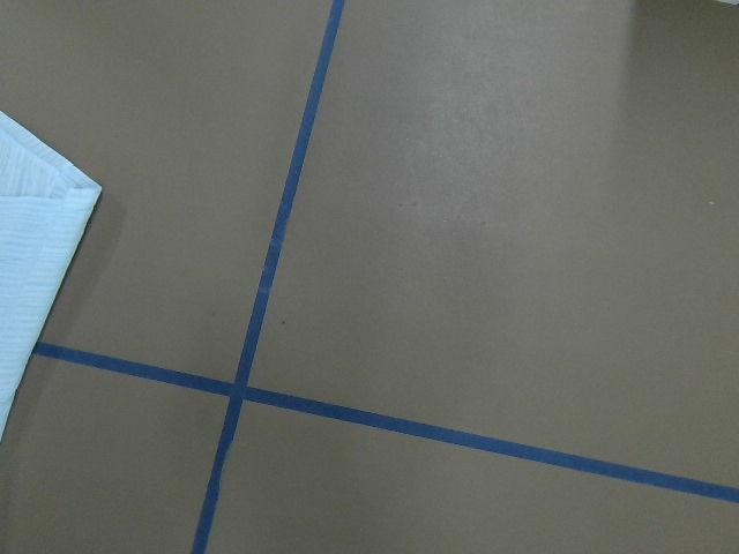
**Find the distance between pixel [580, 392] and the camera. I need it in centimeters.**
39.8 centimetres

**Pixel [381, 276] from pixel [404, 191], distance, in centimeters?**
7.2 centimetres

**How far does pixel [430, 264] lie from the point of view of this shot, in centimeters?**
41.6 centimetres

